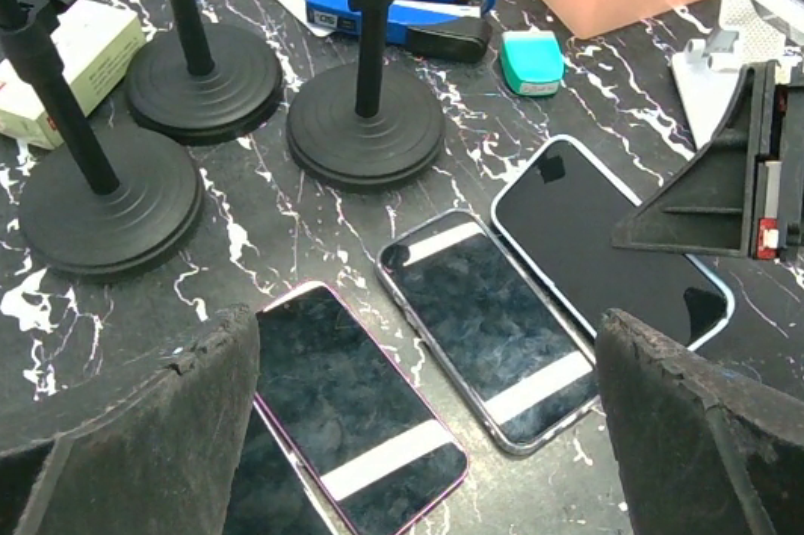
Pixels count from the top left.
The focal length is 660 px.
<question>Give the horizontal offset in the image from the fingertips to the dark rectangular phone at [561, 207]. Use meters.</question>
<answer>right: 0.086</answer>
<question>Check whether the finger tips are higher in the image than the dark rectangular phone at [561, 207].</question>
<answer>no</answer>
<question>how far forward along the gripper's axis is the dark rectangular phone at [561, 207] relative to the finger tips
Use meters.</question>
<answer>0.216</answer>
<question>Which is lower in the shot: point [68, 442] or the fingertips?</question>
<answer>point [68, 442]</answer>
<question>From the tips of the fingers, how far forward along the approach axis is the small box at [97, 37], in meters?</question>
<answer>0.317</answer>
